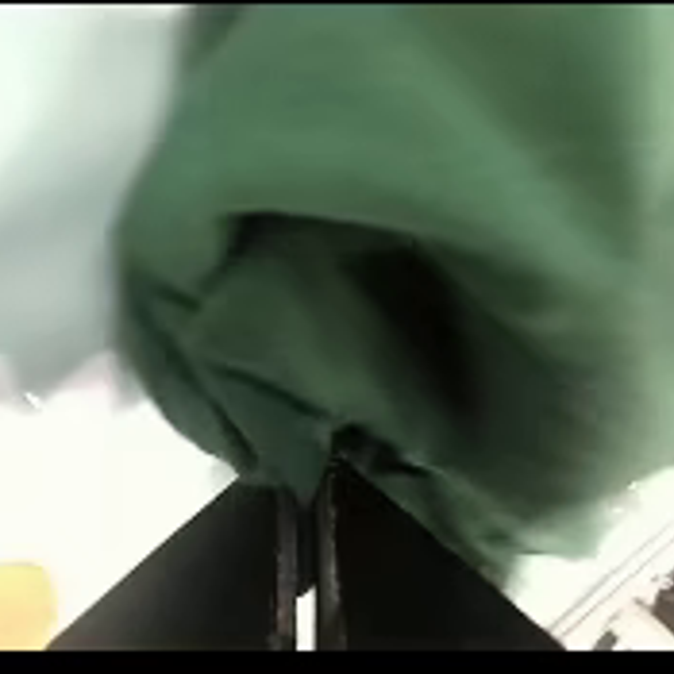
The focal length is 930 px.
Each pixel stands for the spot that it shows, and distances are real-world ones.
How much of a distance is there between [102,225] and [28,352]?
2.4 cm

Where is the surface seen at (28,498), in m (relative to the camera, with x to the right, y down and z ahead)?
(-0.056, 0.029, 0.166)

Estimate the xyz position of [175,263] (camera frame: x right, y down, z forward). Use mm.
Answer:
(-24, -11, 139)

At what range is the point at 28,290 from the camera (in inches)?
5.64

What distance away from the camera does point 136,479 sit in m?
0.186

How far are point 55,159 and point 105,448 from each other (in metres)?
0.062

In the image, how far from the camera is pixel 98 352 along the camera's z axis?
16.1 centimetres

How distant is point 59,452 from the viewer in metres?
0.166

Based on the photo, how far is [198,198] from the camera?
0.134m

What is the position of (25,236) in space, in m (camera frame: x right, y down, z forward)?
(-0.047, -0.015, 0.138)

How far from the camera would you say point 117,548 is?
19.3 cm

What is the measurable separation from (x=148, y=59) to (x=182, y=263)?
31 millimetres

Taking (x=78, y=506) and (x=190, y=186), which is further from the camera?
(x=78, y=506)

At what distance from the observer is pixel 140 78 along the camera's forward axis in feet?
0.453

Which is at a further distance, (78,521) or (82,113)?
(78,521)

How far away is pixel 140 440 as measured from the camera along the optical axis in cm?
18.2

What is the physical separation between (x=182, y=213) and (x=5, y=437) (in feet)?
0.171

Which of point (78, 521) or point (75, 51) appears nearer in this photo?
point (75, 51)

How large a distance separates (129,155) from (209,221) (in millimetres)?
20

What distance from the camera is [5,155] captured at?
128 millimetres
